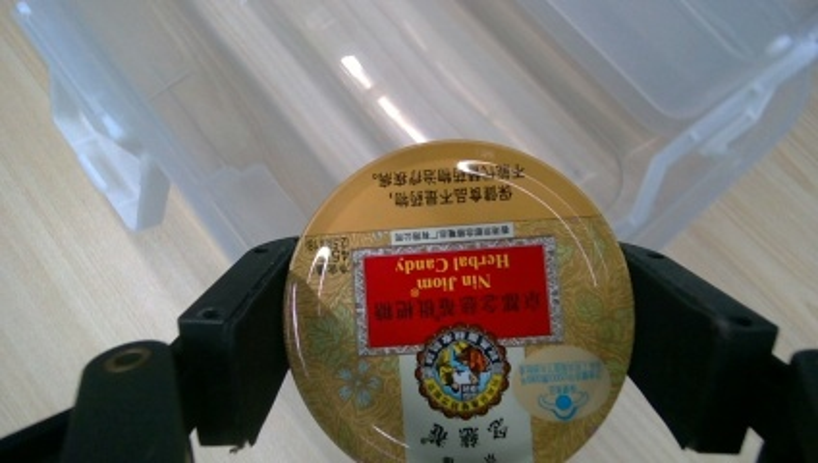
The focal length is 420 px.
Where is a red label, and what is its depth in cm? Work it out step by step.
Location: (473, 286)
Edge pixels: (365, 302), (546, 290)
Size in pixels = sqrt((546 - 365)**2 + (302 - 290)**2) = 181 px
Actual size ~ 3.3 cm
Distance from the camera = focal length * actual size / size in pixels = 420 * 3.3 / 181 = 7.7 cm
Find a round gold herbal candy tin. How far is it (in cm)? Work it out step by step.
Location: (458, 323)
Edge pixels: (288, 300), (631, 300)
Size in pixels = 631 - 288 = 343 px
Actual size ~ 6.3 cm
Distance from the camera = focal length * actual size / size in pixels = 420 * 6.3 / 343 = 7.7 cm
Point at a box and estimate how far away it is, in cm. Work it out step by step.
Location: (230, 101)
Edge pixels: (60, 129), (788, 129)
Size in pixels = 788 - 60 = 728 px
Actual size ~ 37.4 cm
Distance from the camera = focal length * actual size / size in pixels = 420 * 37.4 / 728 = 21.6 cm
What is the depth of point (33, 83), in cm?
23.6
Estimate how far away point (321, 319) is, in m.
0.076
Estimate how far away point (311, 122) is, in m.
0.236
